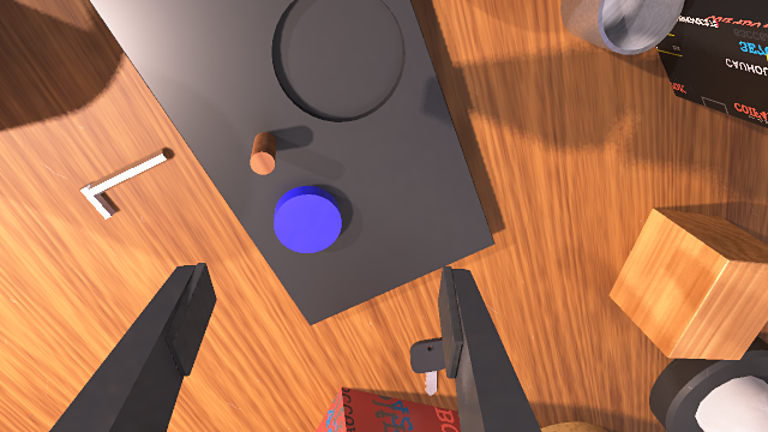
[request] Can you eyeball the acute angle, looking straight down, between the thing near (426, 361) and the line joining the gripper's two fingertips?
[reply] 86°
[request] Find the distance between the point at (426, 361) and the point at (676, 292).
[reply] 136 mm
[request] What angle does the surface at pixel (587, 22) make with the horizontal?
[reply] 88°
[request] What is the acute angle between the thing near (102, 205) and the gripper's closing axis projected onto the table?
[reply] 25°
